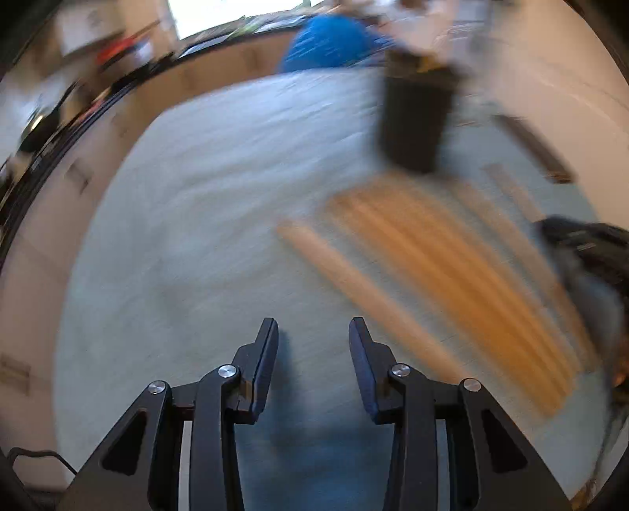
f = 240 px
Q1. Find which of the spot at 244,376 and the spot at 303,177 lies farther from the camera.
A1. The spot at 303,177

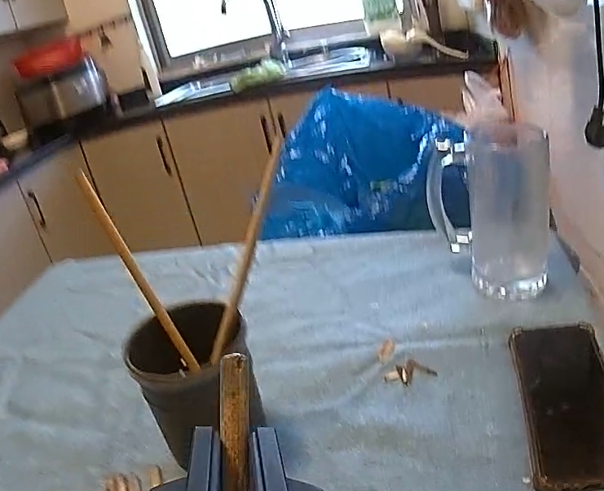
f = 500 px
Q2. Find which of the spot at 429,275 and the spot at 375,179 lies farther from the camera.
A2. The spot at 375,179

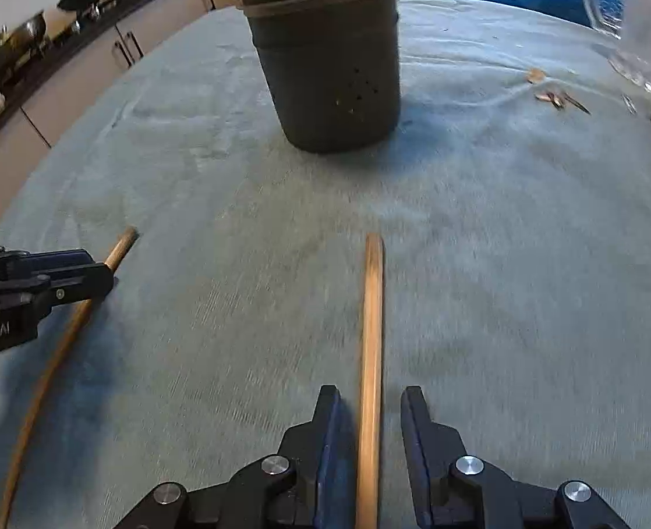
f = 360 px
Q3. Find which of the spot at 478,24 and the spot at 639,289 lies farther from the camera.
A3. The spot at 478,24

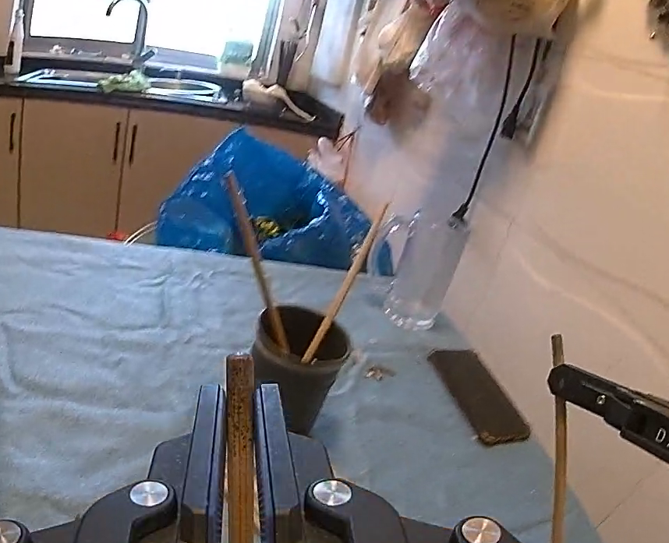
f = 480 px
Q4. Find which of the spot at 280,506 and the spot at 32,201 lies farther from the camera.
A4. The spot at 32,201

